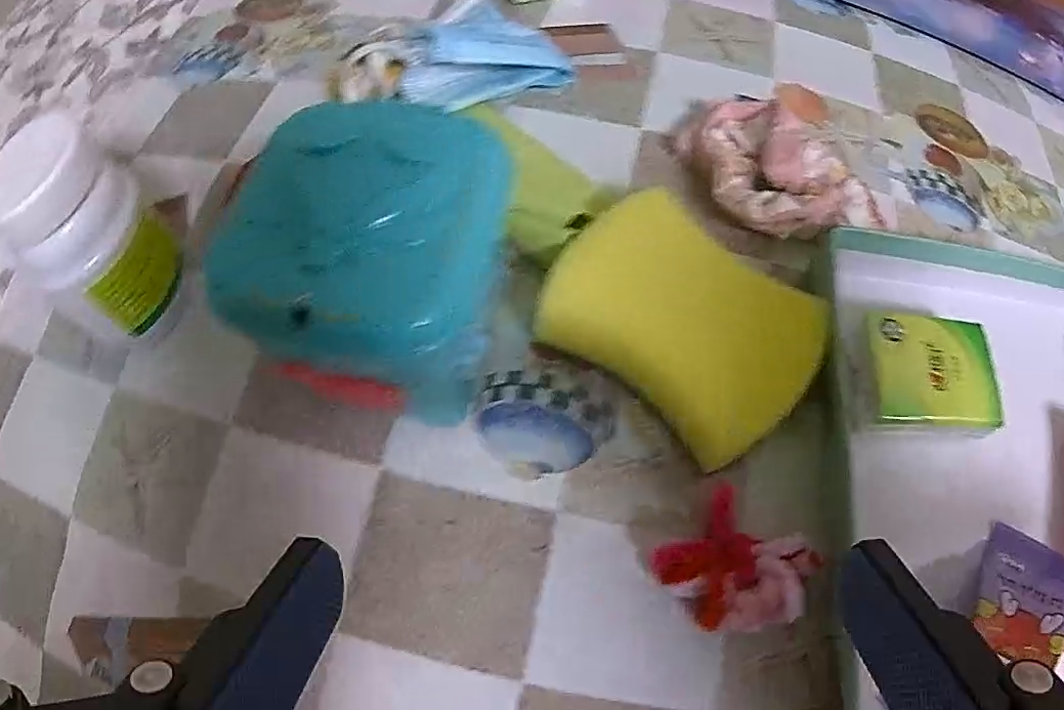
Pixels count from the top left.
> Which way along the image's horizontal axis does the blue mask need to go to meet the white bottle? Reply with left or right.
Left
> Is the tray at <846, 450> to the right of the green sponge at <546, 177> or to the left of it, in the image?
Right
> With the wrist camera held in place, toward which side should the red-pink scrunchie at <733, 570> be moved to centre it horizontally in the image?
Left
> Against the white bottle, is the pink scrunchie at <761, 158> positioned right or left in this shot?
Right
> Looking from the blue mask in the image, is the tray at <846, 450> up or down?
Down
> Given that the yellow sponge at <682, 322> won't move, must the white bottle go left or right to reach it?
Right
